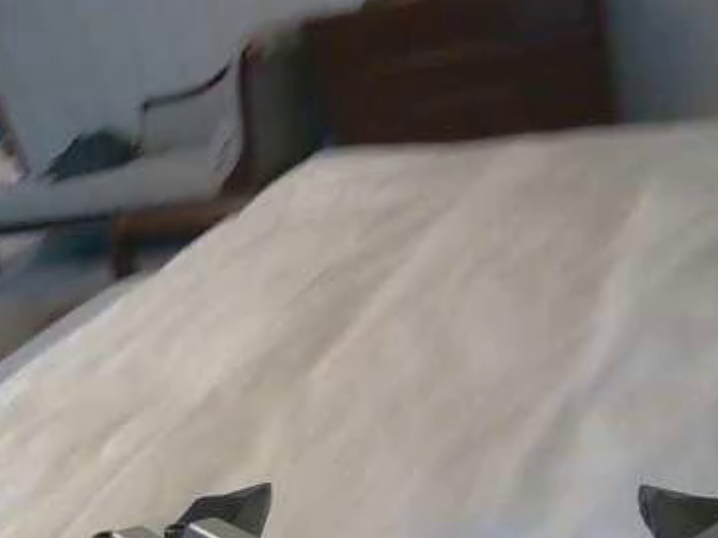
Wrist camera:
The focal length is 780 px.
What's the camera's distance to point (x=586, y=307)? -> 2.5ft
Based on this photo, what's the distance between point (x=637, y=141) and point (x=485, y=234)? -> 1.7ft
Which object has the greater depth, point (x=64, y=84) or point (x=485, y=234)? -> Point (x=64, y=84)
How far from the camera would you say point (x=169, y=305) is? -> 3.6ft
